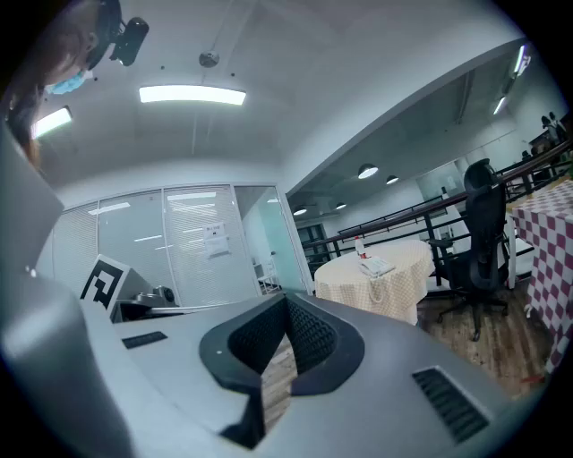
1. Which is nearer in depth, the spot at column 355, row 302 or the spot at column 205, row 205?
That's the spot at column 355, row 302.
2. Is the spot at column 264, row 161 located more distant from the camera compared to the spot at column 343, row 227? Write 1 for yes and 0 for no.
0
3. Not the pixel distance, the real one: how far is the spot at column 343, row 227 from the spot at column 264, row 161?
Somewhere around 6.09 m.
4. The spot at column 175, row 245 — depth?
It's about 1.53 m away.
